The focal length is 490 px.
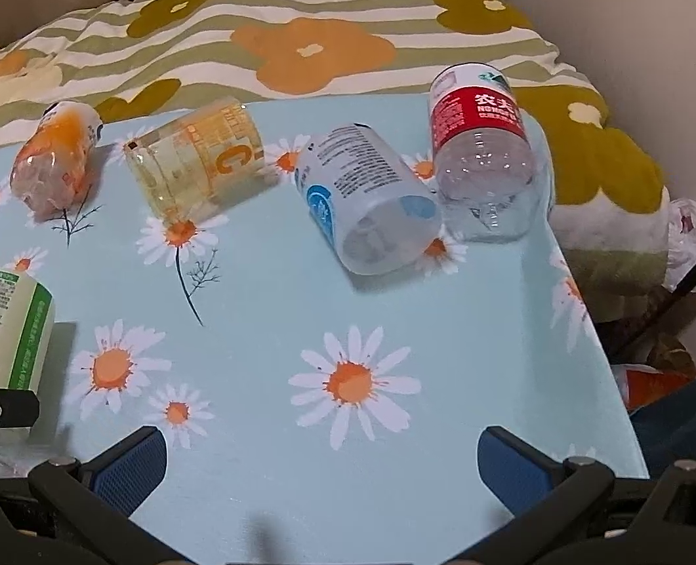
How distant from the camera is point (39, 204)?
320 mm

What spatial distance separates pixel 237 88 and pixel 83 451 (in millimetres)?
634

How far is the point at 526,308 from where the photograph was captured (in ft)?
0.846

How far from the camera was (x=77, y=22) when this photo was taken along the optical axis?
1.085 metres

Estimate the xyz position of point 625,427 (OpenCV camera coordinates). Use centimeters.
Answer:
(10.8, 5.3, 16.0)

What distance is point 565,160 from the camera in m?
0.443

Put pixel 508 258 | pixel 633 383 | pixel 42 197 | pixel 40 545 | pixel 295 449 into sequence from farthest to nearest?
1. pixel 633 383
2. pixel 42 197
3. pixel 508 258
4. pixel 295 449
5. pixel 40 545

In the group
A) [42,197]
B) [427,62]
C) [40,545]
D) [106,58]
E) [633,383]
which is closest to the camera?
[40,545]

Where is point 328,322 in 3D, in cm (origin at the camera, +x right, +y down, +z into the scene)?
(-1.1, 2.2, 26.4)

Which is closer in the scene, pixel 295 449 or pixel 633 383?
pixel 295 449

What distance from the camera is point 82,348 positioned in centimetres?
25.9

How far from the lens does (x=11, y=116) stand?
2.634 feet

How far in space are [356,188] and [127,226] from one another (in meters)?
0.174

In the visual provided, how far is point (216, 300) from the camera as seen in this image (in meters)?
0.275

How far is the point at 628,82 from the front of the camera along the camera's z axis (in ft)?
2.529

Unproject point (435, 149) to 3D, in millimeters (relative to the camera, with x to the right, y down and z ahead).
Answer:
(54, -83, 293)

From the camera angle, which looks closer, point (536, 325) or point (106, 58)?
point (536, 325)

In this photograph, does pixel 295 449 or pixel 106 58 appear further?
pixel 106 58

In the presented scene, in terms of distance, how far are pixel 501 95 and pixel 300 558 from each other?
0.961ft

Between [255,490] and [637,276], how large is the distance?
0.466 metres

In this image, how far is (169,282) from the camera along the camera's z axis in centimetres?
28.5

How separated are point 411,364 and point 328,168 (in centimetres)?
11.1

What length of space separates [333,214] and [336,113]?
0.171 meters
